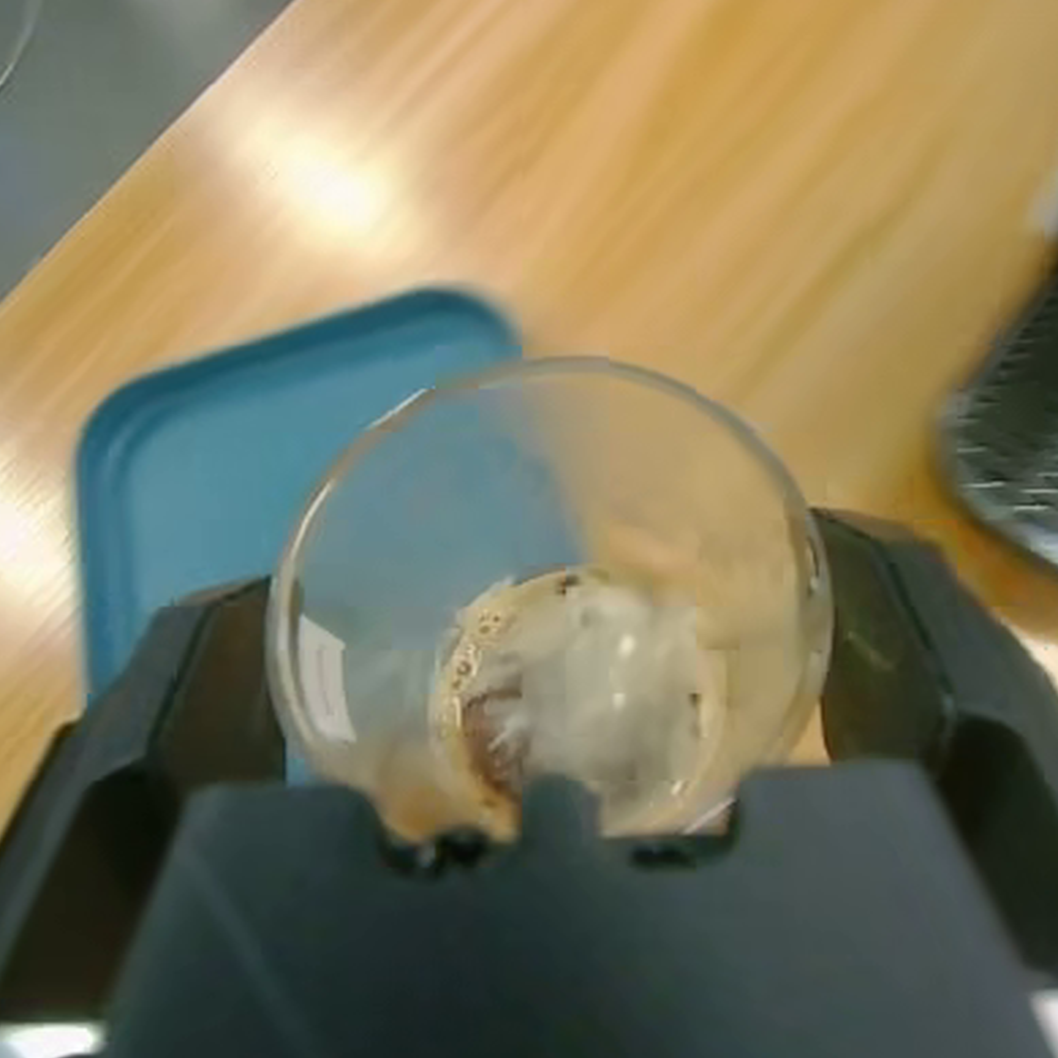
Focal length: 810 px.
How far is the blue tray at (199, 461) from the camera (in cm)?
28.0
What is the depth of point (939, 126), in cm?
27.4
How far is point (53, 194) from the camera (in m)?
1.402
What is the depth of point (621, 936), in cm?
4.8
